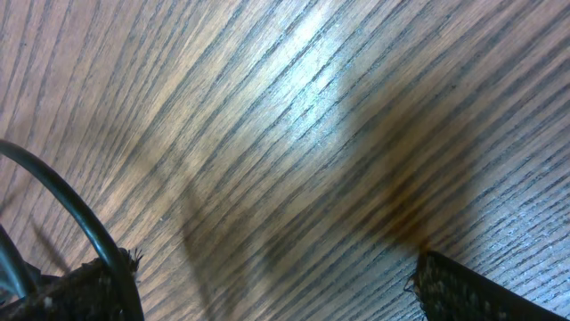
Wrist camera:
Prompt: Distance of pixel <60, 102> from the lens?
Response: 0.126 meters

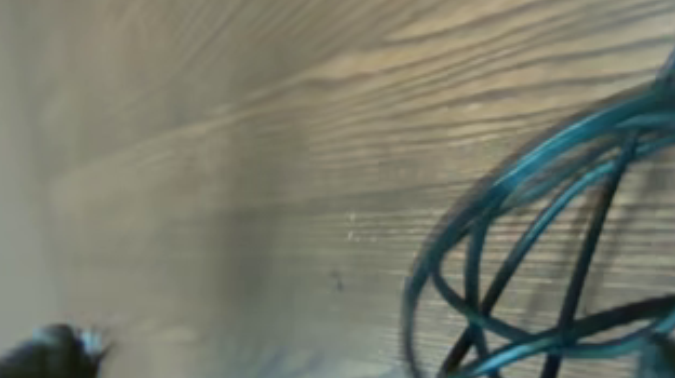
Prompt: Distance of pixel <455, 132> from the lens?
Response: 0.305 meters

